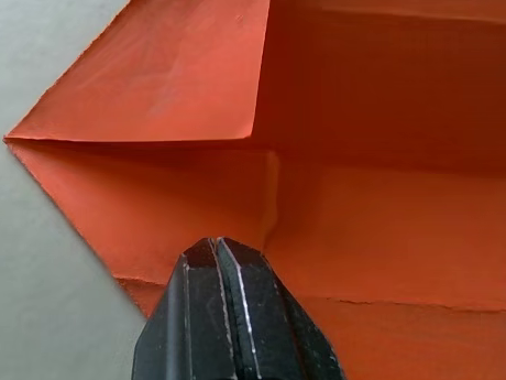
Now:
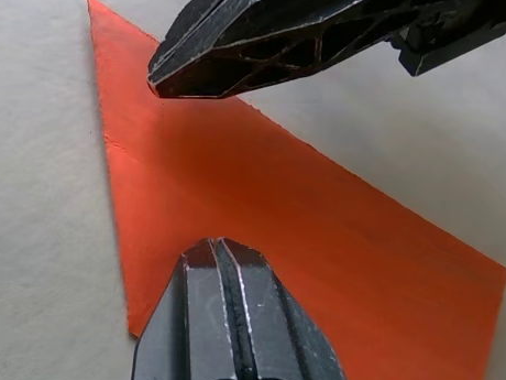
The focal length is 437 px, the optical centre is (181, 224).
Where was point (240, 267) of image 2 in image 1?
on the gripper
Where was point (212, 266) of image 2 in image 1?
on the gripper
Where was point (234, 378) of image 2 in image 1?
on the gripper
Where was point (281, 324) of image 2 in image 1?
on the gripper
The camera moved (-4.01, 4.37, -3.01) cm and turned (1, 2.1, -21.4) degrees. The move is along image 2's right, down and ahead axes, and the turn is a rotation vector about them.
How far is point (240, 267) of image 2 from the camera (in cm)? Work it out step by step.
In image 1: it moves with the camera, so can't triangulate
Estimated depth ≈ 7.8 cm
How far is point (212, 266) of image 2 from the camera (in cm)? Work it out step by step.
In image 1: it moves with the camera, so can't triangulate
Estimated depth ≈ 7.9 cm
